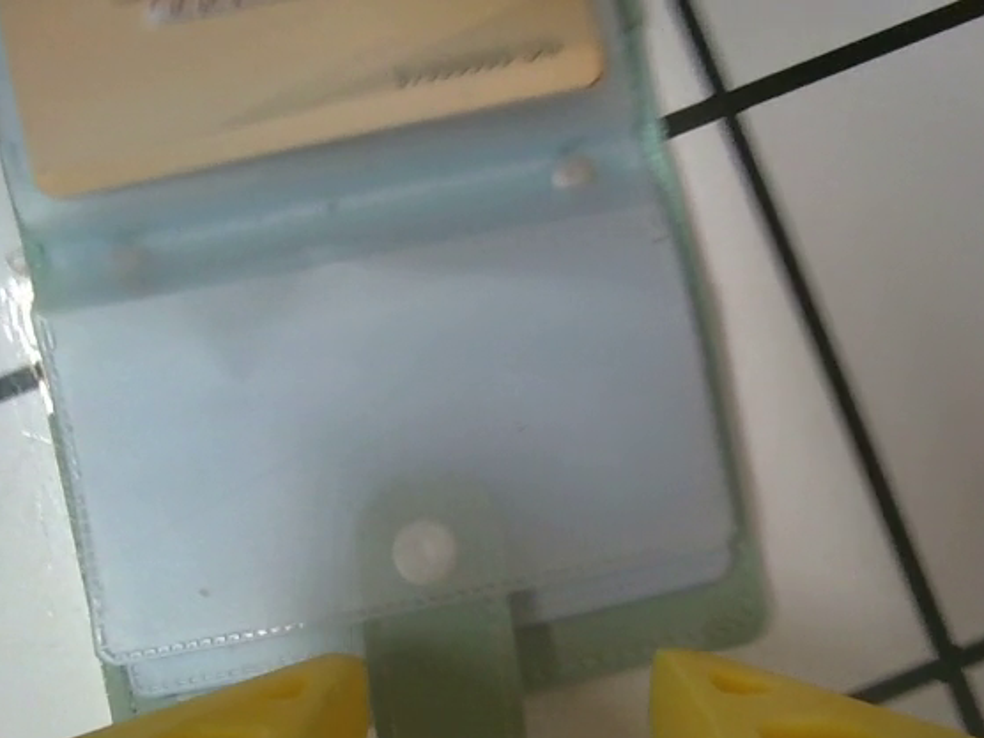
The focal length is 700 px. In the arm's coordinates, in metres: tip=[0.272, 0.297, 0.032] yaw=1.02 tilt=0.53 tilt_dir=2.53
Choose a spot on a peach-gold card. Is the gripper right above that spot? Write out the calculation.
Peach-gold card: at (133, 89)
Where the gripper would land: (503, 657)
Offset right in the image ≈ -0.056 m
Offset up in the image ≈ 0.089 m
Image right, in the arm's axes = (cos(yaw), sin(yaw)) = (cos(1.02), sin(1.02)) = (0.523, 0.852)
Image up, in the arm's axes = (-sin(yaw), cos(yaw)) = (-0.852, 0.523)
Move = offset right × image right + offset up × image up = -0.056 × (0.523, 0.852) + 0.089 × (-0.852, 0.523) = (-0.105, -0.001) m
Goal = tip + move = (0.272, 0.297) + (-0.105, -0.001) = (0.167, 0.296) m
Length of the move = √((-0.105)² + (-0.001)²) = 0.105 m
Lined up (within 0.02 m)? 0.105 ≥ 0.02, so no
